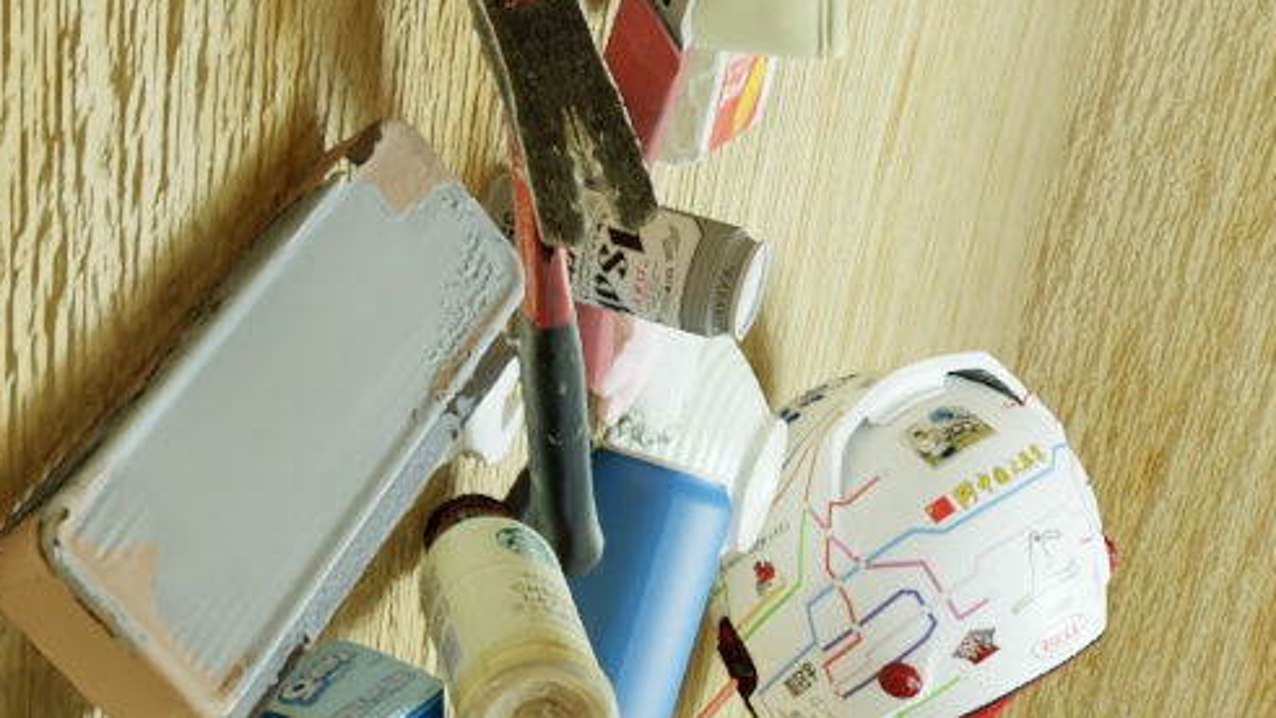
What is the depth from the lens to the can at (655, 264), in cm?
90.5
